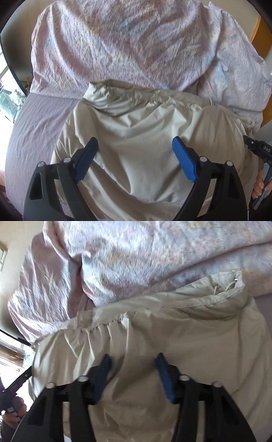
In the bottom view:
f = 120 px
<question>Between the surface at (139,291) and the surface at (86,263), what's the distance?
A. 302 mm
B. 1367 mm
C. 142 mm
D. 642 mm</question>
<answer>C.</answer>
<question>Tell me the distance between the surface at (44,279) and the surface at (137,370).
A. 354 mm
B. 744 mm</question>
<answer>A.</answer>
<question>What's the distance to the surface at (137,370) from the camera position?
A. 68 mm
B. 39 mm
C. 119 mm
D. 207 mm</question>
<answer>C.</answer>
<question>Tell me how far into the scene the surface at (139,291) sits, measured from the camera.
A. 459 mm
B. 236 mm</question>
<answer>B.</answer>
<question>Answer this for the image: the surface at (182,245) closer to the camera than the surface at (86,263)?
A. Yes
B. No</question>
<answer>A.</answer>
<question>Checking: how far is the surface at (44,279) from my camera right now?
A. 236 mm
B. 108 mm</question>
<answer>A.</answer>
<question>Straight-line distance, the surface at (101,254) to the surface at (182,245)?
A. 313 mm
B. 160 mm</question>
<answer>B.</answer>
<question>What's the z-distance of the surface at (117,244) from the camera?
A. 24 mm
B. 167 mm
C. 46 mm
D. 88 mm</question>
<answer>B.</answer>
